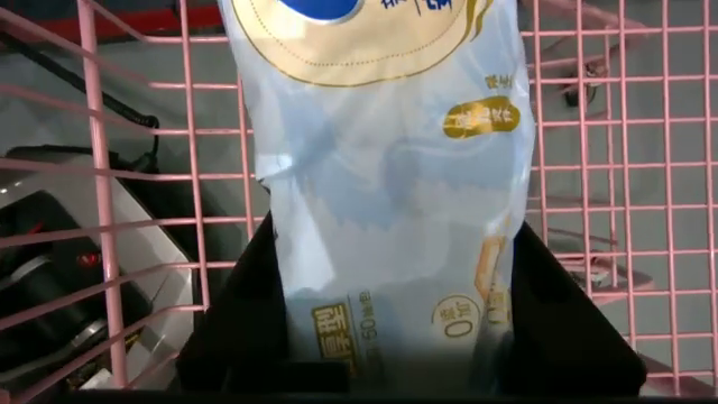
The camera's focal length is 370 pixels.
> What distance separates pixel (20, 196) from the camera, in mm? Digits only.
577
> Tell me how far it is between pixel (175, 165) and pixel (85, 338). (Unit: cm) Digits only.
33.5
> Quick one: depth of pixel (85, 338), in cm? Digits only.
63.6
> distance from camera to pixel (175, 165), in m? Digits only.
0.714
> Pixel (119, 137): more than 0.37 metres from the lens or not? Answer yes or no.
yes
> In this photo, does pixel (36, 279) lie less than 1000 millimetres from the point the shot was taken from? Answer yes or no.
yes
